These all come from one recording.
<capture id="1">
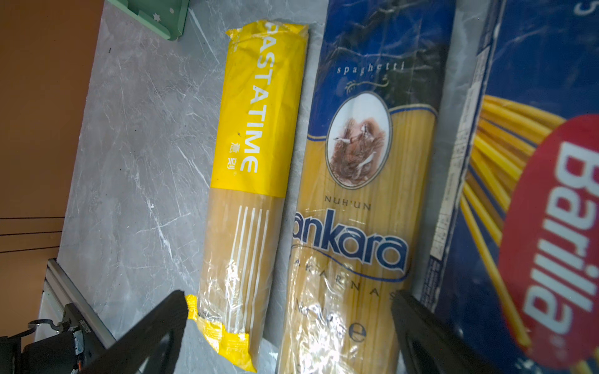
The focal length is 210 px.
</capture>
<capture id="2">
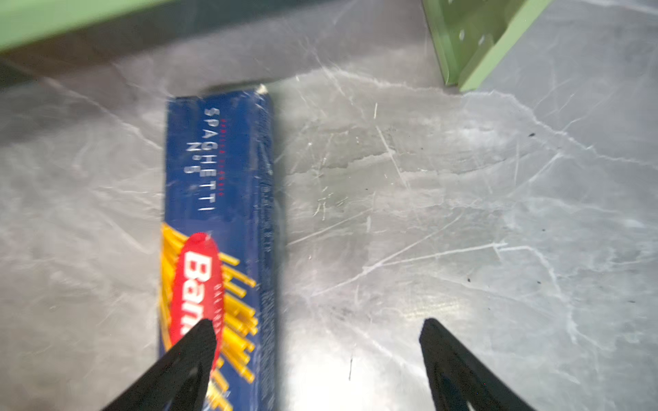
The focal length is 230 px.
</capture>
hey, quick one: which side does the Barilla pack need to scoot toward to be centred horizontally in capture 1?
Left.

